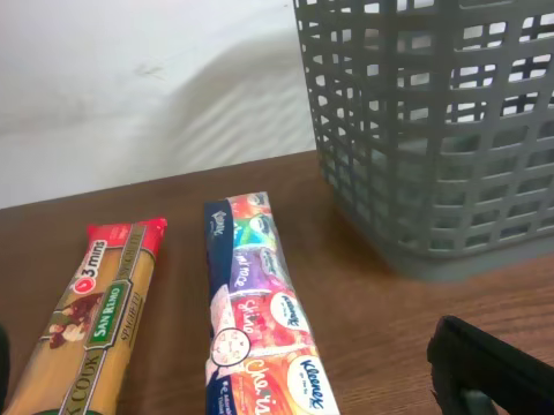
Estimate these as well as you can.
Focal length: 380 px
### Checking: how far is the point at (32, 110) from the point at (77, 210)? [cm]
15.9 cm

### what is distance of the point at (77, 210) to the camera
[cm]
53.7 cm

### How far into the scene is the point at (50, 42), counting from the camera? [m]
0.481 m

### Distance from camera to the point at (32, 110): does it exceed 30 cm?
yes

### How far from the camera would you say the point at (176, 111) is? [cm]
56.4 cm

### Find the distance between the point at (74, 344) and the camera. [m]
0.279 m

